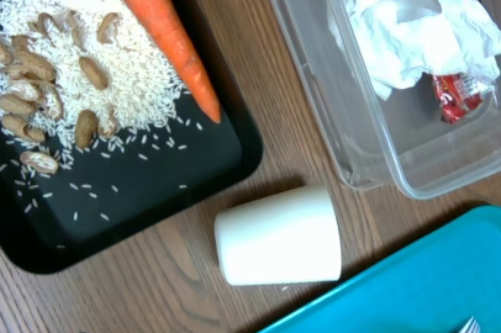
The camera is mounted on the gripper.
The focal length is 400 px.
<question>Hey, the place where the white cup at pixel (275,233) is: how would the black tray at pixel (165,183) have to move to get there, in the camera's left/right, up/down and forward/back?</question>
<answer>Right 8.8 centimeters, then down 3.8 centimeters, then back 3.6 centimeters</answer>
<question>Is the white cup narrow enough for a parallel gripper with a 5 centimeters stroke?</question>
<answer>Nope</answer>
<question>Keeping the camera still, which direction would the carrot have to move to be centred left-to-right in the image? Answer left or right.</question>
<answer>Right</answer>
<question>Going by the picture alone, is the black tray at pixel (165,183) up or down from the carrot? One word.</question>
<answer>Down</answer>
